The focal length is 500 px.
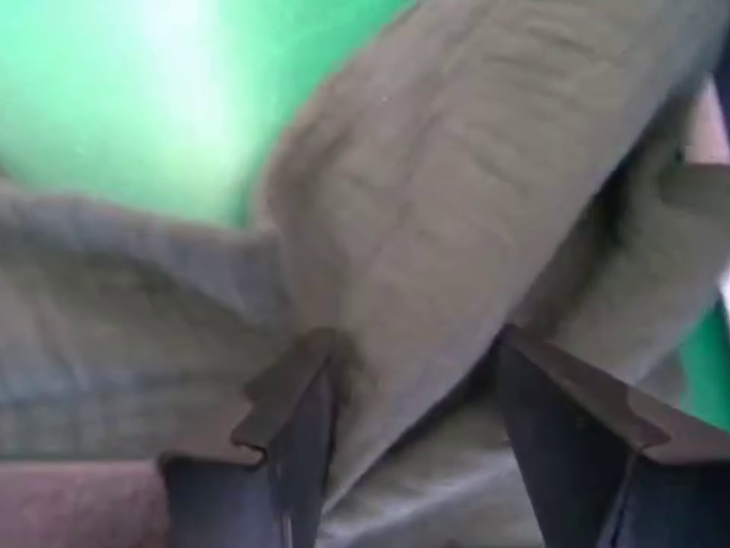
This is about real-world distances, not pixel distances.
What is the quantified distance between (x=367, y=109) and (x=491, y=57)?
0.103 ft

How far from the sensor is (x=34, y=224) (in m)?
0.101

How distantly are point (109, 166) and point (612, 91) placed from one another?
114 mm

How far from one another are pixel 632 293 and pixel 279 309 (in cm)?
9.0

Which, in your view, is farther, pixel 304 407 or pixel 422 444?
pixel 422 444

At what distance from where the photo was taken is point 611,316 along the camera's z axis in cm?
12.8

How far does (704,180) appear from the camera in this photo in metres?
0.132

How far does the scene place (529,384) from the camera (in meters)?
0.087

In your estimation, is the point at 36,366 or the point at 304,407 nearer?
the point at 304,407

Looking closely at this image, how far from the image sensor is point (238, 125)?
119mm

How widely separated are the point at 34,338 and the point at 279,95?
7.6 cm

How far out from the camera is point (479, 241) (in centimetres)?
10.9

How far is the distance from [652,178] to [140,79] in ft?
0.430

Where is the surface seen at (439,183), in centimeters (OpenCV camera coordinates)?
(1.7, -2.1, 11.4)

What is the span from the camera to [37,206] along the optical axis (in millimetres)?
99

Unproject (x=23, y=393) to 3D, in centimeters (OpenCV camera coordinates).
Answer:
(-7.0, 2.5, 10.2)

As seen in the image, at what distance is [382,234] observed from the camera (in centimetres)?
11.4

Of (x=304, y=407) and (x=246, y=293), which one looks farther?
(x=246, y=293)

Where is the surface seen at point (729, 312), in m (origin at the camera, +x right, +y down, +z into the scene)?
(0.125, 0.013, 0.169)

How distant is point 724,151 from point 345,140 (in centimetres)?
10.8

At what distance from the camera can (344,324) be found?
111 mm
